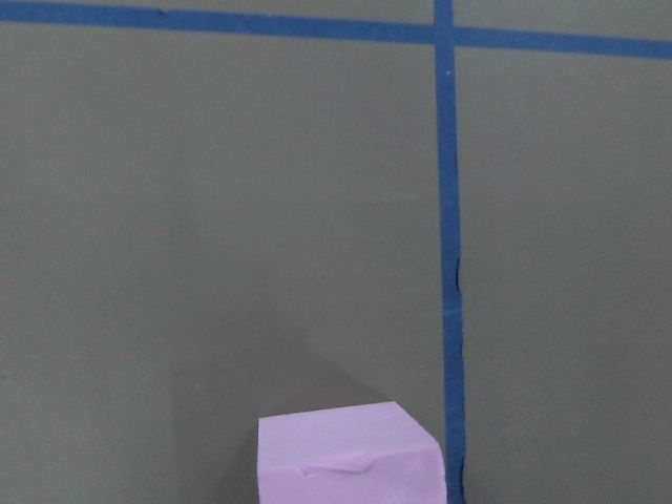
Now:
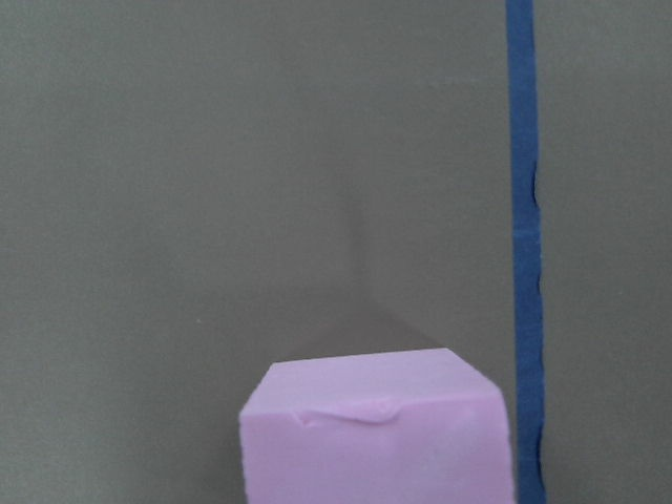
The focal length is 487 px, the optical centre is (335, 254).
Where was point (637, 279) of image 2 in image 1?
[530, 346]
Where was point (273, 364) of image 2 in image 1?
[261, 419]
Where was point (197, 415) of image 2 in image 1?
[196, 463]
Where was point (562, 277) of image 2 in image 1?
[477, 345]
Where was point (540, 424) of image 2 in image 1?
[462, 457]
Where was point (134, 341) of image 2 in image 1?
[143, 404]
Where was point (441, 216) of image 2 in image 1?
[390, 300]
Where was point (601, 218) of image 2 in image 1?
[504, 301]
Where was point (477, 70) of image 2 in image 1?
[416, 189]
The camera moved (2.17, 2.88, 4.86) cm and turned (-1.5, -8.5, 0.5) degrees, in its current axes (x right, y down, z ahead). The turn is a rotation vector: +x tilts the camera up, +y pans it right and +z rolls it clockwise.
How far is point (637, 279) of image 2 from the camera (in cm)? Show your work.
Same point in image 1: (530, 346)
Lens distortion: small
Corrected for the turn = (530, 346) rotated by (1.5, 8.5, -0.5) degrees = (619, 337)
Parallax in y = 337 - 279 = 58 px
Pixels from centre = 337 - 254 = 83 px
Depth = (focal length * move down - pixels from centre * move ahead) / parallax = (487 * 2.88 - 83 * 4.86) / 58 = (1402.56 - 403.38) / 58 = 999.18 / 58 = 17.2 cm
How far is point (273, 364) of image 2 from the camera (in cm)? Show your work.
Same point in image 1: (261, 419)
Lens distortion: small
Corrected for the turn = (261, 419) rotated by (1.5, 8.5, -0.5) degrees = (335, 403)
Parallax in x = 335 - 273 = 62 px
Pixels from centre = 335 - 335 = 0 px
Depth = (focal length * move right - pixels from centre * move ahead) / parallax = (487 * 2.17 - 0 * 4.86) / 62 = (1056.79 - 0) / 62 = 1056.79 / 62 = 17.0 cm
